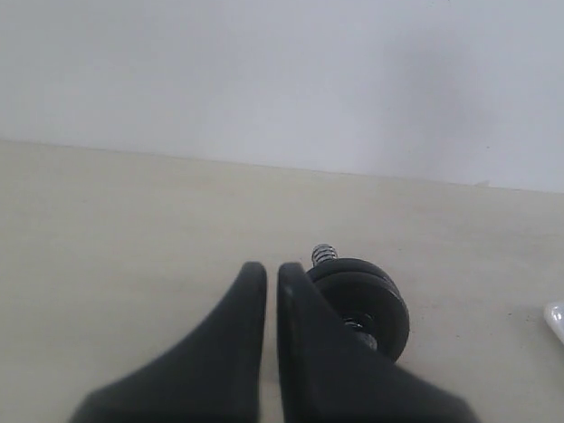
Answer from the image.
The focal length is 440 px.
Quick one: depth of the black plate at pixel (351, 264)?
30.2 cm from the camera.
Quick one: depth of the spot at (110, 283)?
40.4 cm from the camera.
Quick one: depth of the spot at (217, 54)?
58.1 cm from the camera.
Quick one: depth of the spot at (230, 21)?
55.8 cm from the camera.
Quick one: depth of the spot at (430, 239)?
50.6 cm from the camera.
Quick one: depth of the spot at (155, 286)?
40.4 cm from the camera.
